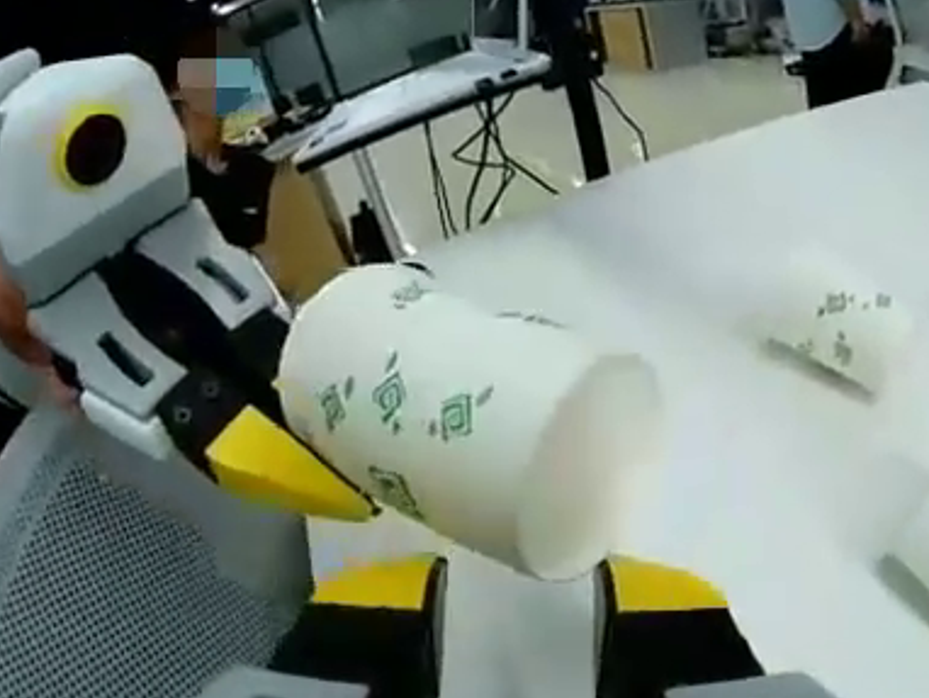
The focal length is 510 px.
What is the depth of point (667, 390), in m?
0.292
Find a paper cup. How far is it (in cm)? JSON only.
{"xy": [499, 429], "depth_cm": 9.2}
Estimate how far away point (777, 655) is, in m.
0.152
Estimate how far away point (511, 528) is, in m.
0.091
